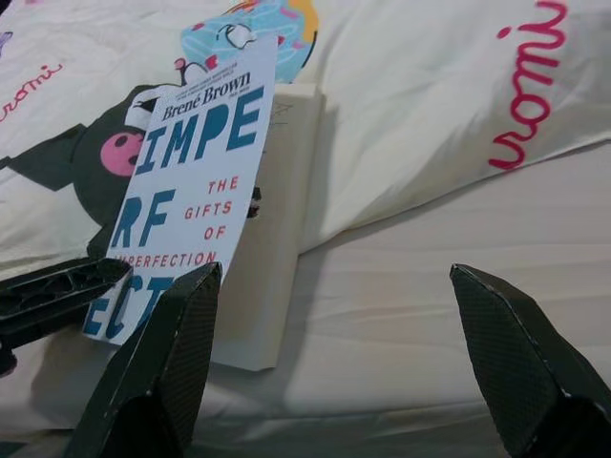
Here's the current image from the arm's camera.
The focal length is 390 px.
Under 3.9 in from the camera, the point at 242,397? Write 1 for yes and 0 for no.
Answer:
0
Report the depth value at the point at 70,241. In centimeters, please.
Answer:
Roughly 29.4 cm.
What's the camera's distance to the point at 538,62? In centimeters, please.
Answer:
Roughly 21.5 cm.
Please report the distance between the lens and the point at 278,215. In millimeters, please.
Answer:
Roughly 247 mm.
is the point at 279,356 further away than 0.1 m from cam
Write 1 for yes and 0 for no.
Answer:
1
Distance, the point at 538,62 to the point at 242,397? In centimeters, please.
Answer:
Roughly 24.8 cm.
